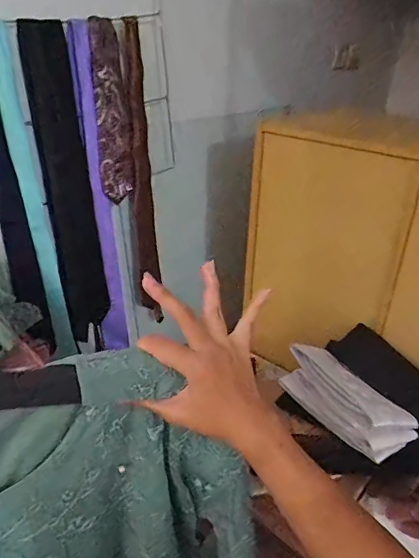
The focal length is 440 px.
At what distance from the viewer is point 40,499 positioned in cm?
34.4

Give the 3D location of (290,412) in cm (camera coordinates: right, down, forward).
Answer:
(17.1, 28.3, 92.5)

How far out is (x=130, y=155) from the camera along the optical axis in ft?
3.22

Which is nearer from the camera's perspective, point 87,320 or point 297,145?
point 297,145

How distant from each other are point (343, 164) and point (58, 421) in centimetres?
69.5

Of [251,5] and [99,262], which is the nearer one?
[99,262]

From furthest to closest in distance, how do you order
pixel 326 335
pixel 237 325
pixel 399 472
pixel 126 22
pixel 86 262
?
pixel 326 335 → pixel 86 262 → pixel 126 22 → pixel 399 472 → pixel 237 325

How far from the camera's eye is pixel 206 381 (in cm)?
34.7

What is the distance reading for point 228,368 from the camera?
0.35 metres

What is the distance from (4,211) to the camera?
858 mm

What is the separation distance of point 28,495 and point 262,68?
4.320 ft

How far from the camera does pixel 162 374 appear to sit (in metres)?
0.35

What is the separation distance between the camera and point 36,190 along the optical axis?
87.3 centimetres

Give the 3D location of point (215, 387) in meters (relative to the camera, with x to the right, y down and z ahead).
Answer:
(0.005, 0.086, 0.347)

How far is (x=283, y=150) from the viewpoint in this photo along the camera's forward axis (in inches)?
37.36

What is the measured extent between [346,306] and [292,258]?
175 mm

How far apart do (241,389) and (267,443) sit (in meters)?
0.05

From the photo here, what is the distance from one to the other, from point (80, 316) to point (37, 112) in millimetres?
461

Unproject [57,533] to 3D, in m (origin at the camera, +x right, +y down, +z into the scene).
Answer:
(-0.126, 0.211, 0.360)

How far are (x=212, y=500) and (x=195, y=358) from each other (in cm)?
18.1

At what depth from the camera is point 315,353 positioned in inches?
36.12

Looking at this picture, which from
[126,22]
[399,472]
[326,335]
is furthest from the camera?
[326,335]

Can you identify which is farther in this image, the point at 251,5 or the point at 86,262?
the point at 251,5
